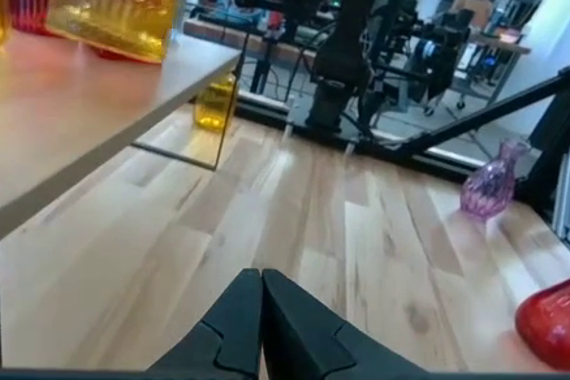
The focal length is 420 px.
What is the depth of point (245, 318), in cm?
7.6
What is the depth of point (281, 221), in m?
0.462
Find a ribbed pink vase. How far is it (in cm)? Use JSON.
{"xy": [488, 186], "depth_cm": 57.1}
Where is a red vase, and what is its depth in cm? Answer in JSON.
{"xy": [569, 315], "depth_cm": 33.9}
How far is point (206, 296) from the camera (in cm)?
33.4
